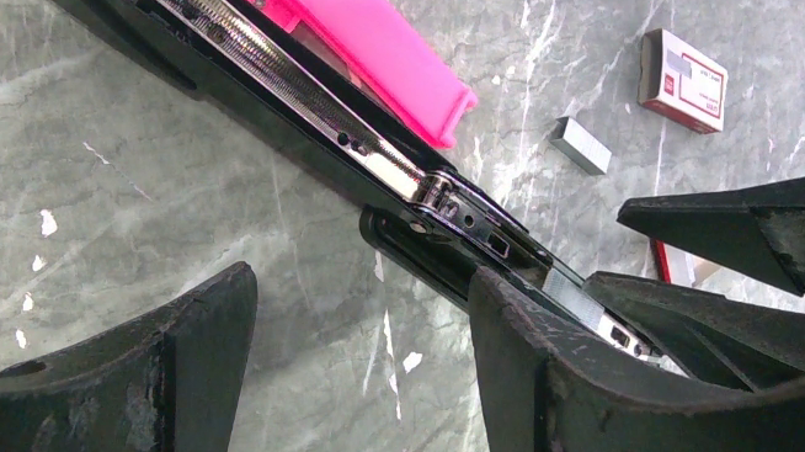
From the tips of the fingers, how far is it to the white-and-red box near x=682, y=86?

Approx. 0.23 m

